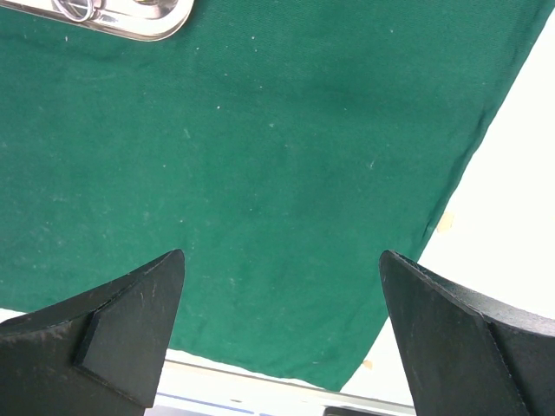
* **nearer item, the spot at pixel (156, 97) vs the spot at pixel (248, 225):** the spot at pixel (156, 97)
* **proximity winner the spot at pixel (350, 143) vs the spot at pixel (357, 41):** the spot at pixel (357, 41)
* **the spot at pixel (357, 41) → the spot at pixel (507, 263) length:** 0.203 m
